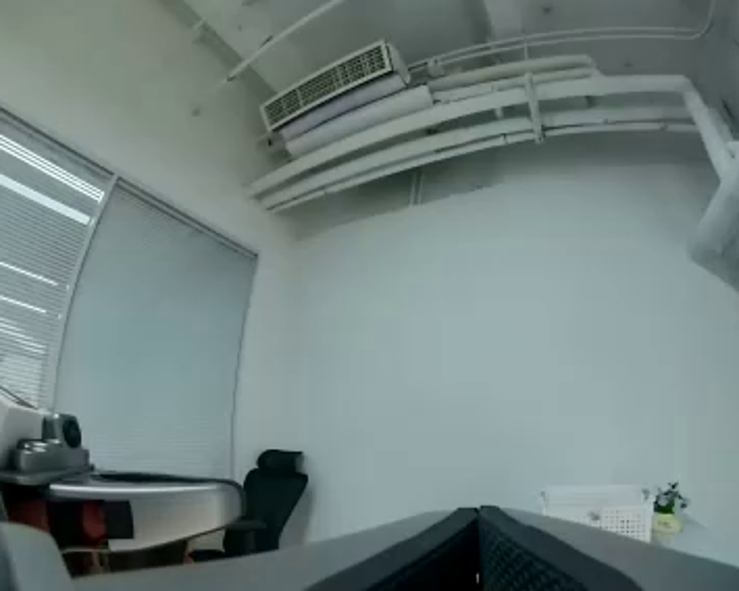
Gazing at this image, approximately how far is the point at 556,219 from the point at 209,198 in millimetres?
2198

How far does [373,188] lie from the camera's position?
96.24 inches

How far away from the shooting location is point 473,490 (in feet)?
4.172

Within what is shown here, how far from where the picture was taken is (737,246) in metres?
0.821

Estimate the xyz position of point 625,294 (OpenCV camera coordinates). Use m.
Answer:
(1.196, -0.049, 1.173)

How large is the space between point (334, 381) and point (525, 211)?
1553 millimetres

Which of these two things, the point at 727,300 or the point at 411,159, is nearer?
the point at 727,300

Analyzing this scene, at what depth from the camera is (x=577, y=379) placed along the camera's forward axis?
1.174 m

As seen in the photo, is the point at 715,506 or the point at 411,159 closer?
the point at 715,506

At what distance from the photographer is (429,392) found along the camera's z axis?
1.589 m

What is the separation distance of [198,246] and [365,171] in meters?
1.160

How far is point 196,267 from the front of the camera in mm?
2062

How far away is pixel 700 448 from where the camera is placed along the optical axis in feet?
2.400

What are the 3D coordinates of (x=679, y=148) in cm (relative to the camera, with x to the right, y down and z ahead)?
(171.2, -99.7, 122.5)

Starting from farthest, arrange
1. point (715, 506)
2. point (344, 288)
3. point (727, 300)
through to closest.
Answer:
point (344, 288) > point (727, 300) > point (715, 506)

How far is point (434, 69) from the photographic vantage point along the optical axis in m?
1.682

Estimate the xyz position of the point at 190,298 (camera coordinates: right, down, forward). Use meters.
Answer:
(-1.119, -0.006, 1.997)

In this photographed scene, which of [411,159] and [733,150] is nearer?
[733,150]

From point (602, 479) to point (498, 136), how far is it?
1.863 m

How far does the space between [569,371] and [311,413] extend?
1588 millimetres

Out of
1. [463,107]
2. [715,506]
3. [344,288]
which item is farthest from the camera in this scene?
[344,288]

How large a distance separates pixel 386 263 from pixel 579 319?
4.066 feet

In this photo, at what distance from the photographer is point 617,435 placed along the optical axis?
0.981 metres
